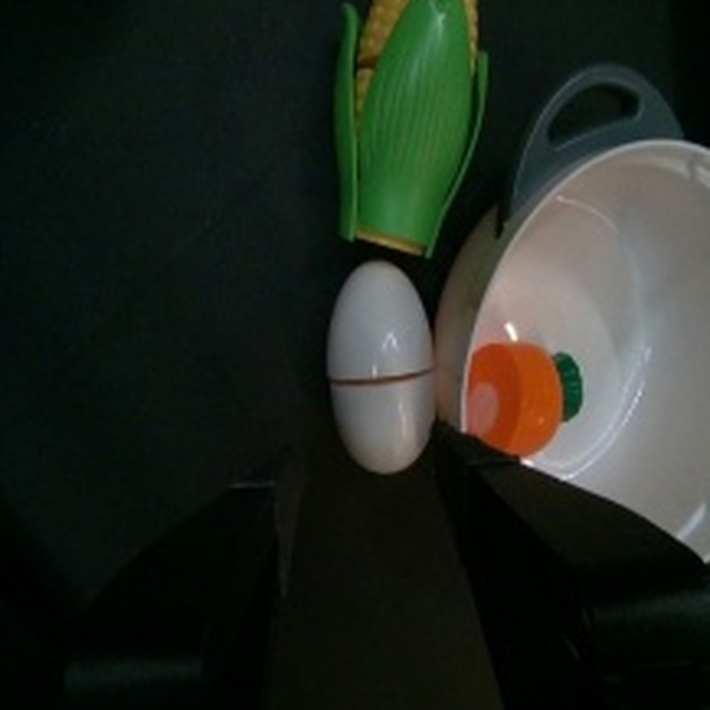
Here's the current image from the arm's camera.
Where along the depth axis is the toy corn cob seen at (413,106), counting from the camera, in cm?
Looks like 14.7 cm.

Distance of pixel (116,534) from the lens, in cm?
Looks like 19.8 cm.

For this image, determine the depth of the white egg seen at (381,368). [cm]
It's about 16.4 cm away.

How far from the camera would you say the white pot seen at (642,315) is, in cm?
Depth: 20.2 cm.

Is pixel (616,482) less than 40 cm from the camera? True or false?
true

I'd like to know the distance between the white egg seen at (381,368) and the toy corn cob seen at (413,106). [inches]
Best guess: 2.3 in.

